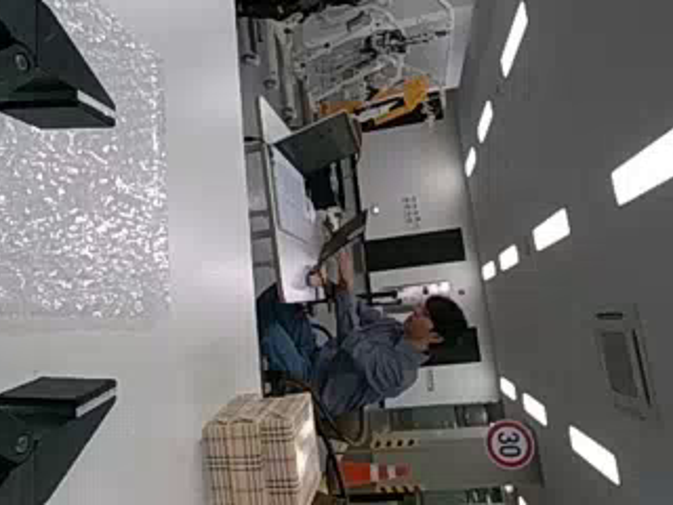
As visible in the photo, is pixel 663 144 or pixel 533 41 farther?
pixel 533 41

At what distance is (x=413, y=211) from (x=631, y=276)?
17.141ft

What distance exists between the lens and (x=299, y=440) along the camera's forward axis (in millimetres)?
469

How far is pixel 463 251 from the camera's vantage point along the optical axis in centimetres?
872.5

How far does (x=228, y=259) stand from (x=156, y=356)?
0.205 metres

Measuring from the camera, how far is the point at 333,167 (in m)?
1.819

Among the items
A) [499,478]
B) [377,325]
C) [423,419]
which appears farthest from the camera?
[423,419]

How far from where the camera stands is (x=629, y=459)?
13.480 feet

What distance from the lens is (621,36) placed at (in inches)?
131.35

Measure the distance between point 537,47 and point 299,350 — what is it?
470.6 cm

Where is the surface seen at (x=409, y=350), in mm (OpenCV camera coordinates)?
(305, 416, 1955)

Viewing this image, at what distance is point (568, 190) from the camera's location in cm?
471.4

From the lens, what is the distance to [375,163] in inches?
342.67

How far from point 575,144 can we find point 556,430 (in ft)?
12.903

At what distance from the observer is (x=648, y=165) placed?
308.1cm

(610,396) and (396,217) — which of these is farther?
(396,217)

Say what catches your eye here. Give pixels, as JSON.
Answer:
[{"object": "flat bubble wrap", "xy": [66, 221]}]

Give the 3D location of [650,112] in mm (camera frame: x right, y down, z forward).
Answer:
(2092, -934, 3102)
